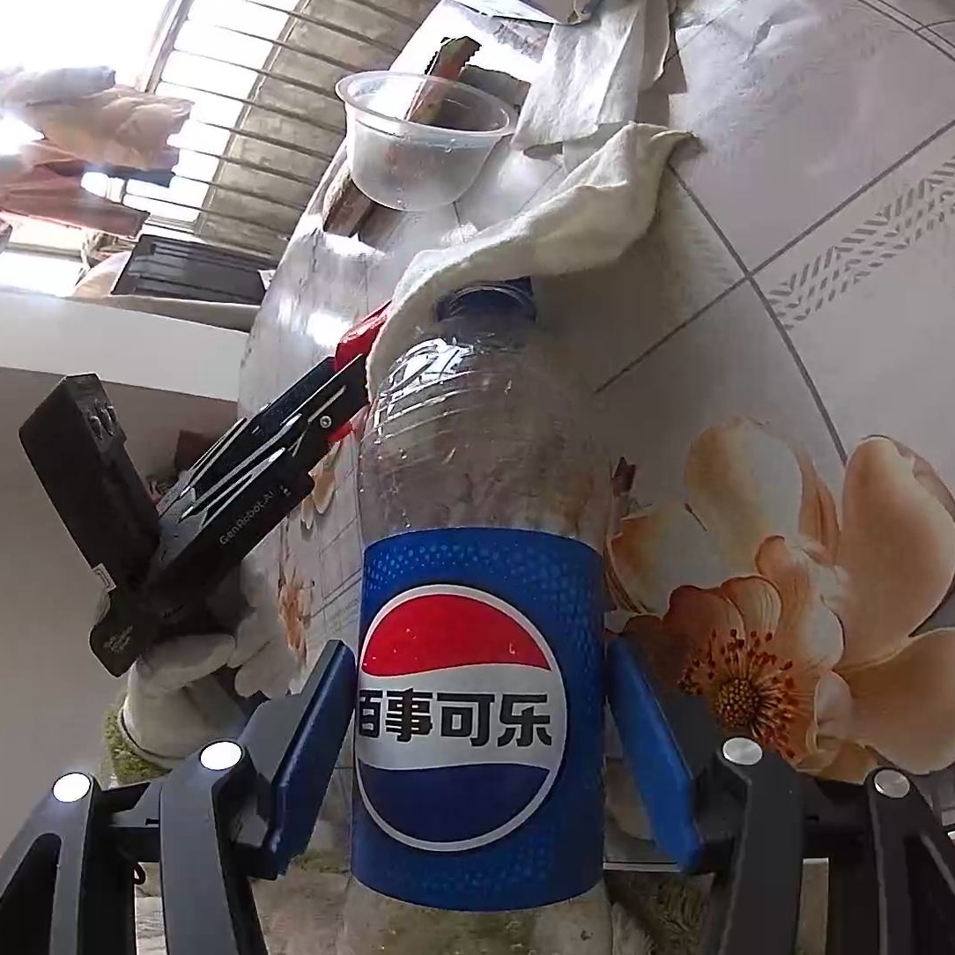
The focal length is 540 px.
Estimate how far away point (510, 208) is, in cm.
21.2
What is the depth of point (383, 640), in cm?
11.0
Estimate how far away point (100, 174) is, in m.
1.42
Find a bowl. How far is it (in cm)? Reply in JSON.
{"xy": [411, 166], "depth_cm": 20.8}
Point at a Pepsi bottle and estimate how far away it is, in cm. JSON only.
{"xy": [475, 929], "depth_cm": 8.6}
